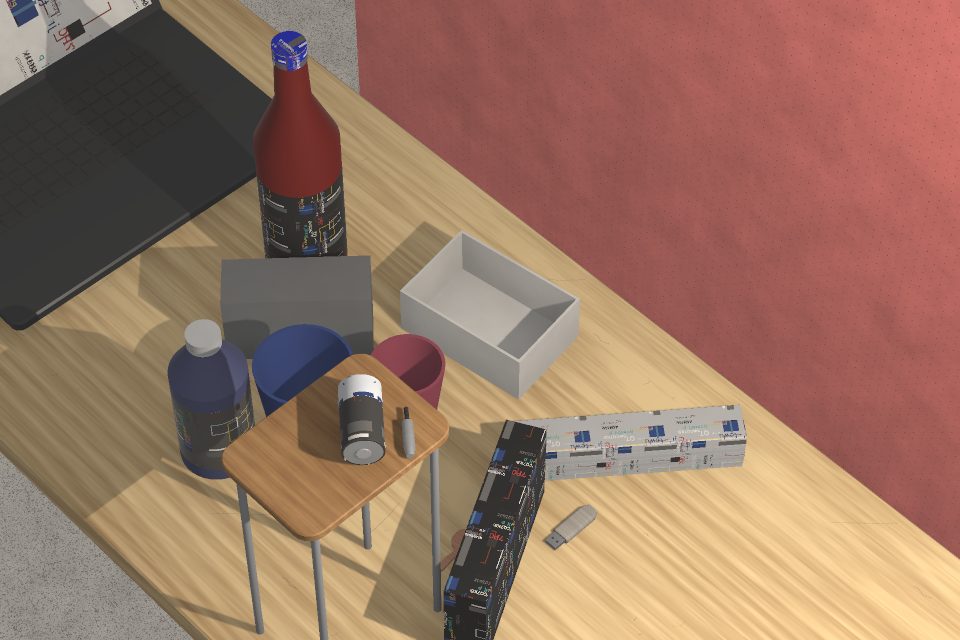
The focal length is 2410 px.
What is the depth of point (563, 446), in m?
2.069
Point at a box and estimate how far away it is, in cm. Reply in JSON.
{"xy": [496, 534], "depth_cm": 195.3}
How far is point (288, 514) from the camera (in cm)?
177.1
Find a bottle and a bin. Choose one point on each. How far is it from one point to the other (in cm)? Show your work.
Bottle: pixel (298, 163), depth ~ 207.4 cm
Bin: pixel (490, 313), depth ~ 221.3 cm
Difference in the image plane ~ 21.0 cm
Depth difference = 221.3 - 207.4 = 13.9 cm
Total distance = sqrt(difference in the image plane**2 + depth difference**2) = sqrt(21.0**2 + 13.9**2) = 25.2 cm
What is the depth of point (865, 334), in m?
2.434
